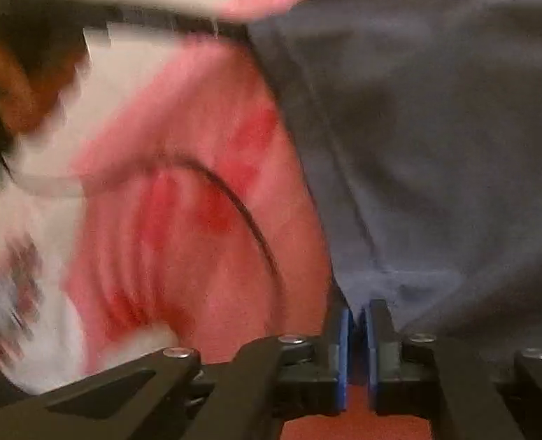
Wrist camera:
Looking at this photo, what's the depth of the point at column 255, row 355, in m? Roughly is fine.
0.09
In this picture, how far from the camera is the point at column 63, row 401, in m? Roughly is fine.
0.07
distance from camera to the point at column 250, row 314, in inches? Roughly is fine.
9
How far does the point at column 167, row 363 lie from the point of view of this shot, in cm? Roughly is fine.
9
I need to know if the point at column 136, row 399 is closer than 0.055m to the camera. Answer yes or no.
no
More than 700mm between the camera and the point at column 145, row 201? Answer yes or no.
no
